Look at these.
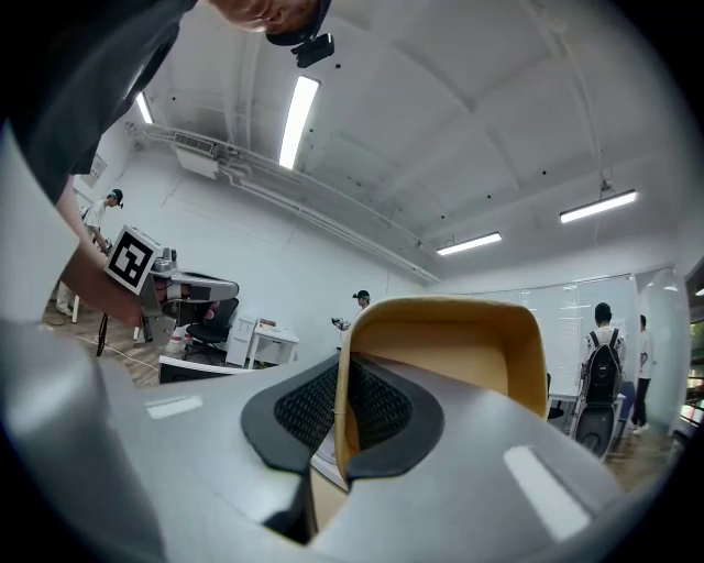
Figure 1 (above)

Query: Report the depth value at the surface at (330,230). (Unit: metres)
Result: 3.11
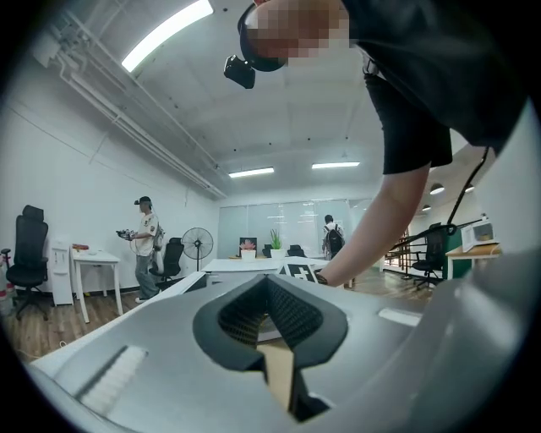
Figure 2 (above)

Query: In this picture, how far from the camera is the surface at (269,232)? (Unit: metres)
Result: 4.13
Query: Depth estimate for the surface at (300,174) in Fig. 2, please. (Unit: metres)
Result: 4.39
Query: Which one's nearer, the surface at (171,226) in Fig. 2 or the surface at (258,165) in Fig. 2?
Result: surface at (171,226) in Fig. 2
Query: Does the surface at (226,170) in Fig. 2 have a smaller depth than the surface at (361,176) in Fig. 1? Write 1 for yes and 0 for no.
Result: 0
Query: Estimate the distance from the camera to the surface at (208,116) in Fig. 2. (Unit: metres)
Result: 2.35
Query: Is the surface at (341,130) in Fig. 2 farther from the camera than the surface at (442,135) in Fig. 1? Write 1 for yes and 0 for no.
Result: 1
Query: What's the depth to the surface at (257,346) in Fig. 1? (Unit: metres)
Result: 2.52
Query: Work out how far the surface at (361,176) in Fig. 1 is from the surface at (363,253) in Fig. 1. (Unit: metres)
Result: 1.66
